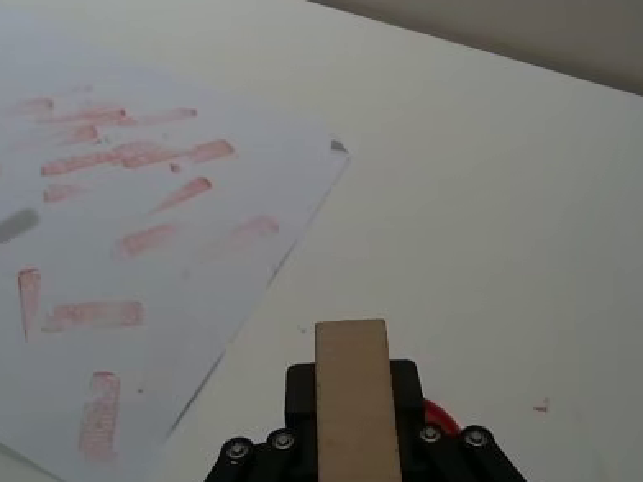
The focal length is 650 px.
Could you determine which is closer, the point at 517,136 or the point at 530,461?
the point at 530,461

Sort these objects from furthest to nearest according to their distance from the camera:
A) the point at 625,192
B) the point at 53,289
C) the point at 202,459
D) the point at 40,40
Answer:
the point at 40,40, the point at 625,192, the point at 53,289, the point at 202,459

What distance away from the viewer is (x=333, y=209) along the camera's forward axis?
1.079 ft

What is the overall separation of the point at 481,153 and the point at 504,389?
13.4 cm

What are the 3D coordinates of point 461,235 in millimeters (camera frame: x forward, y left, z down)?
(323, -71, -3)

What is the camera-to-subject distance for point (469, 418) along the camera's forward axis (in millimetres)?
274

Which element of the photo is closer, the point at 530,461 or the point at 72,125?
the point at 530,461

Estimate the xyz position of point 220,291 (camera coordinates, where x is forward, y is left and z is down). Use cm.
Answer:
(30.3, 4.7, 2.3)

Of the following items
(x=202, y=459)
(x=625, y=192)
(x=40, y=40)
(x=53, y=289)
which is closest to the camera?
(x=202, y=459)

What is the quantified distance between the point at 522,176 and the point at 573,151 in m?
0.037

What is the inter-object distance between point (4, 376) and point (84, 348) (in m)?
0.034

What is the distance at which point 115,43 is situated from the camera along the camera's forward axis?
39.2 centimetres

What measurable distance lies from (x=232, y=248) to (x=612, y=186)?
20.4cm

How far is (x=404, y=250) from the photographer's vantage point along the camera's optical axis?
1.043 ft

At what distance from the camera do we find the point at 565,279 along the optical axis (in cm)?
31.1

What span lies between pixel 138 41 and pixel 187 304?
18.6 cm

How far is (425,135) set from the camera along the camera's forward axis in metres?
0.358

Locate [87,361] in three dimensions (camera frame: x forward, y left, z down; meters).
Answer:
(0.284, 0.101, 0.052)

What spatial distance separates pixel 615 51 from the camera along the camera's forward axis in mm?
399

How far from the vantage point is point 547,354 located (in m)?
0.290

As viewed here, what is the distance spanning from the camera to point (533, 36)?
0.413m

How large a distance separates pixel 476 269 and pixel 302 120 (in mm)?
128

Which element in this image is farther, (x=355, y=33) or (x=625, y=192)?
(x=355, y=33)
